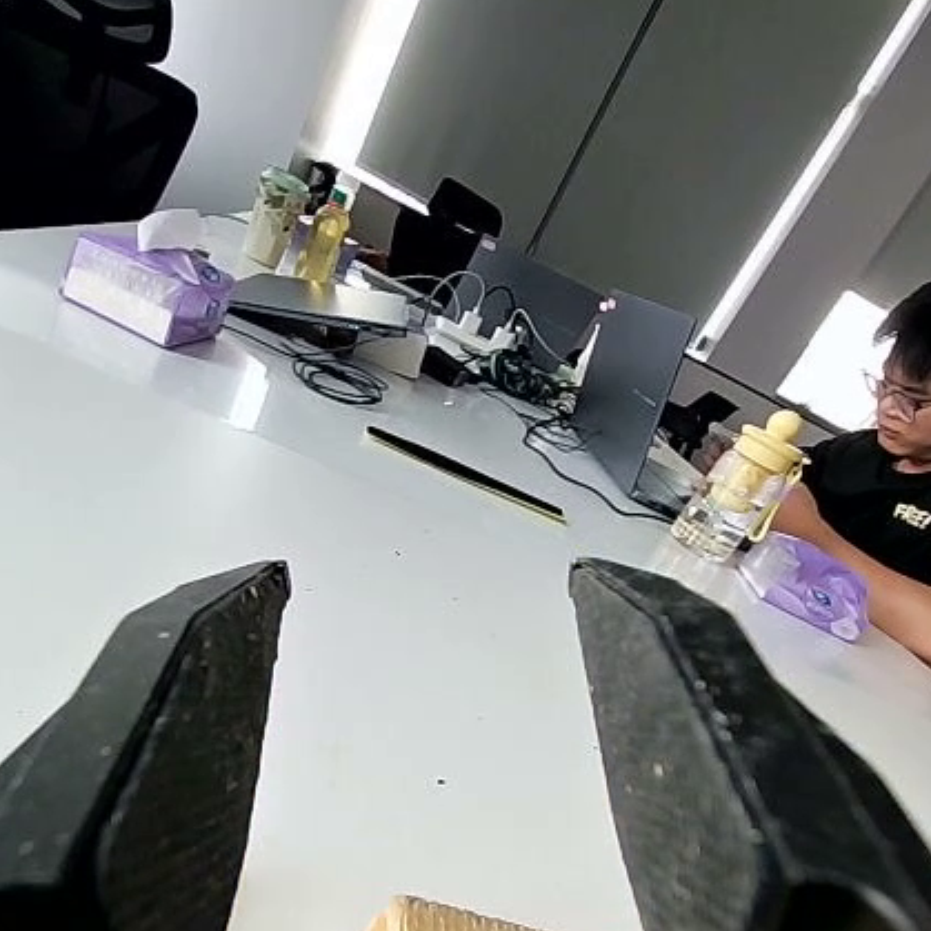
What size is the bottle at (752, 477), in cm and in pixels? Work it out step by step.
Actual size ≈ 18.6 cm
Edges: (701, 554), (796, 414)
Apparent size = √((796 − 701)² + (554 − 414)²) = 169 px
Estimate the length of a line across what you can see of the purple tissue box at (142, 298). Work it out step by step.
Actual size ≈ 6.8 cm
Edges: (131, 329), (160, 252)
Apparent size = √((160 − 131)² + (329 − 252)²) = 82 px
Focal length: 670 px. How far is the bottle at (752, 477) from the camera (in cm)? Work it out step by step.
Distance = focal length × actual size ÷ apparent size = 670 × 18.6 ÷ 169 = 73.7 cm
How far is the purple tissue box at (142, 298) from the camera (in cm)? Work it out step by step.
Distance = focal length × actual size ÷ apparent size = 670 × 6.8 ÷ 82 = 55.6 cm
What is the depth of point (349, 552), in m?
0.408
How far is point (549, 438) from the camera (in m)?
0.982
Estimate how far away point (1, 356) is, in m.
0.418
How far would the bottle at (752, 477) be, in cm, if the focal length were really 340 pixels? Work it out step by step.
Distance = focal length × actual size ÷ apparent size = 340 × 18.6 ÷ 169 = 37.4 cm
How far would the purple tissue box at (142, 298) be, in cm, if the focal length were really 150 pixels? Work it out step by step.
Distance = focal length × actual size ÷ apparent size = 150 × 6.8 ÷ 82 = 12.4 cm
